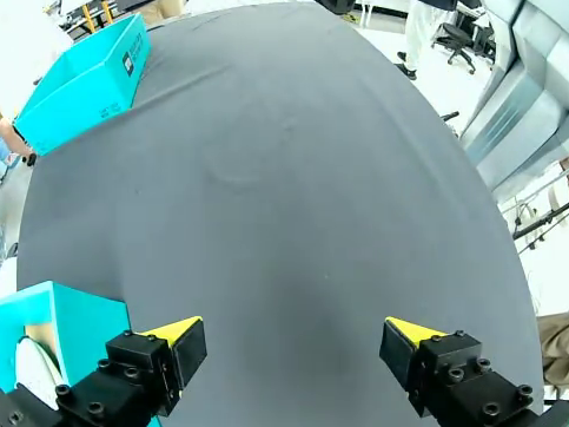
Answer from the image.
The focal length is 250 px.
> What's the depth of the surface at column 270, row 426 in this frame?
About 21.6 centimetres.
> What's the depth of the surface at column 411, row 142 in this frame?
About 40.6 centimetres.
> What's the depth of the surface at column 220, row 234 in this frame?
About 32.1 centimetres.
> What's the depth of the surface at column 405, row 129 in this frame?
About 42.1 centimetres.
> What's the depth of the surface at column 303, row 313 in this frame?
About 28.1 centimetres.
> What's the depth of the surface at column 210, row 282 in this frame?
About 29.3 centimetres.
